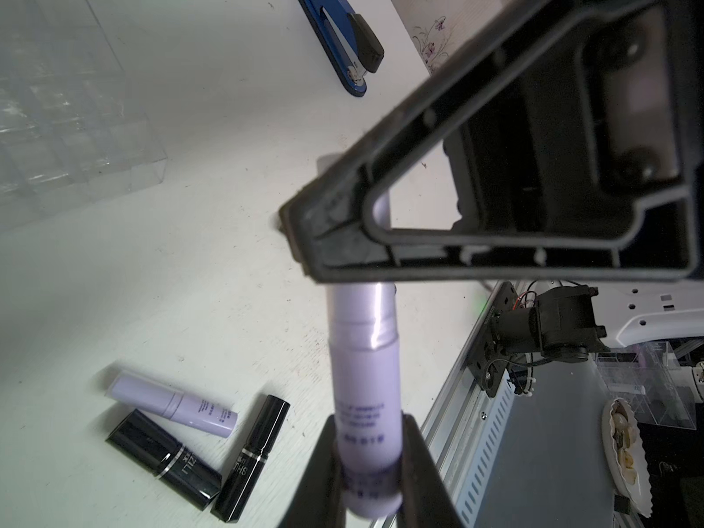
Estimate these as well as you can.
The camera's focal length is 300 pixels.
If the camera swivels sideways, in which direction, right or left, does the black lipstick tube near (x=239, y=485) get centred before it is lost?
Left
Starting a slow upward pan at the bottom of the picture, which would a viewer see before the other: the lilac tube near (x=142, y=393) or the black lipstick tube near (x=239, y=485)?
The black lipstick tube
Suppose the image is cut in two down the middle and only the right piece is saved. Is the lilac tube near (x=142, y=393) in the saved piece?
No
